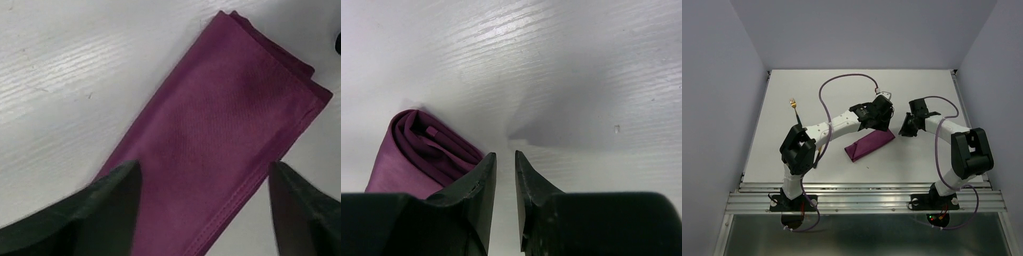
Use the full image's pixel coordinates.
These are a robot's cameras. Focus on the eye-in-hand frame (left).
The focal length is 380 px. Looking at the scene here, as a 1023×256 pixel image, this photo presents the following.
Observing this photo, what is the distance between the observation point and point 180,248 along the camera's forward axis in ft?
0.832

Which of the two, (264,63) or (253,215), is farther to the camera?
(253,215)

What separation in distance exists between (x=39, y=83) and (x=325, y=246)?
0.228m

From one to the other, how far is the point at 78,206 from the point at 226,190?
162 mm

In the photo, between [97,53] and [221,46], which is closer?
[221,46]

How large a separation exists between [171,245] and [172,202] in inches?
1.13

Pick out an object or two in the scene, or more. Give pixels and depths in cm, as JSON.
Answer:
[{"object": "strip", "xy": [216, 131], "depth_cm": 24.3}]

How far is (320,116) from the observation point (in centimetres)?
26.1

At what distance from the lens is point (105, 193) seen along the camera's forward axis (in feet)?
0.353

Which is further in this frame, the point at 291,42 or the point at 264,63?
the point at 291,42

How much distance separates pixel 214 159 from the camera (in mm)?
246

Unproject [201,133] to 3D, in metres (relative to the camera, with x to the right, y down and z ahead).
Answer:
(0.021, 0.004, 0.244)

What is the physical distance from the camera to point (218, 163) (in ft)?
0.808

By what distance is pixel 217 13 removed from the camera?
0.234 m

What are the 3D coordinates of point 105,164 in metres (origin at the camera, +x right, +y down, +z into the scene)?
(-0.044, 0.025, 0.265)

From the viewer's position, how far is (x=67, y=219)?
0.091 m

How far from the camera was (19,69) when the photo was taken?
0.254 metres

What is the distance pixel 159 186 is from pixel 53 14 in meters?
0.129
